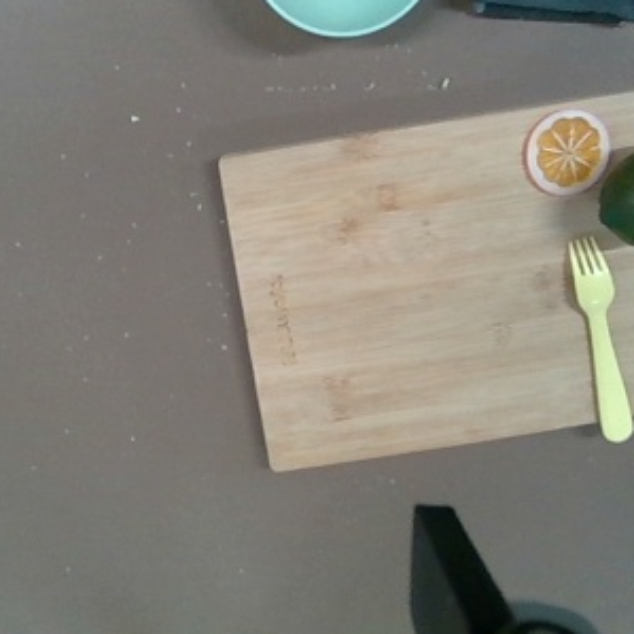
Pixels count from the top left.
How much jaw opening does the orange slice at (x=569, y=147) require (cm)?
5.5 centimeters

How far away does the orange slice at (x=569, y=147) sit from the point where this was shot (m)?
0.545 meters

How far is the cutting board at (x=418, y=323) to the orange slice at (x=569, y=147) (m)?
0.156 meters

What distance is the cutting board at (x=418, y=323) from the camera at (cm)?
57.8 centimeters

